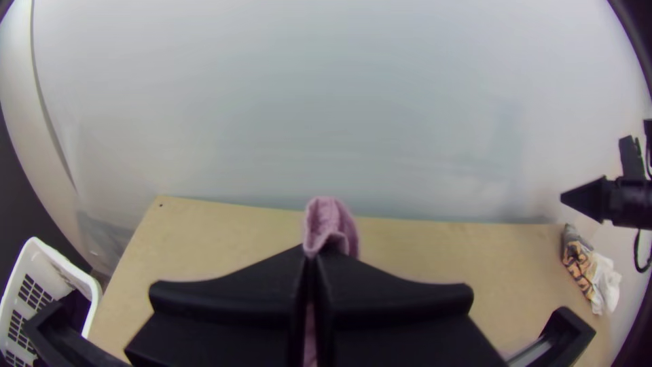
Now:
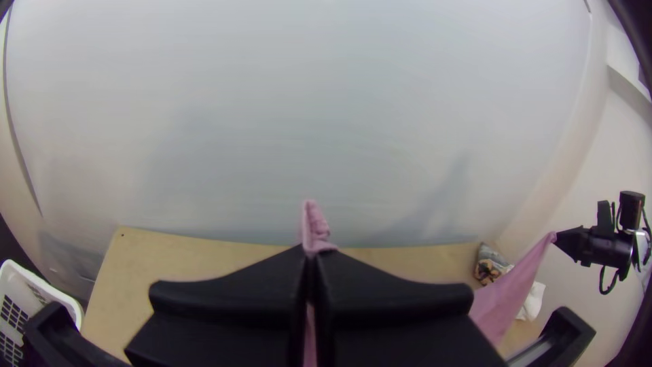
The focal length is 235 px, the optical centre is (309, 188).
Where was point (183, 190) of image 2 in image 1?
[235, 143]
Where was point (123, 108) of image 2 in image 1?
[159, 45]
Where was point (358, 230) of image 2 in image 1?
[451, 200]
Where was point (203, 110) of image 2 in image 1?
[261, 34]
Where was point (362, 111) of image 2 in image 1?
[457, 41]
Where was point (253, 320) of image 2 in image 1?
on the gripper
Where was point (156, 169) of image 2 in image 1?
[201, 117]
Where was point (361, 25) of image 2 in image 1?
out of view
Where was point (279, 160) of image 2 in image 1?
[362, 99]
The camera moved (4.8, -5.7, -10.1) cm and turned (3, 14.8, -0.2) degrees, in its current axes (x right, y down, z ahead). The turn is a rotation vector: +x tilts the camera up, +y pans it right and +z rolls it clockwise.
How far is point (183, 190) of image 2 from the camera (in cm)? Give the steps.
Same point in image 1: (235, 143)
Lens distortion: too large to triangulate
Depth ≈ 40.7 cm
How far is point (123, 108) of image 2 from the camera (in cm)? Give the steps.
Same point in image 1: (159, 45)
Lens distortion: too large to triangulate
Depth ≈ 28.4 cm
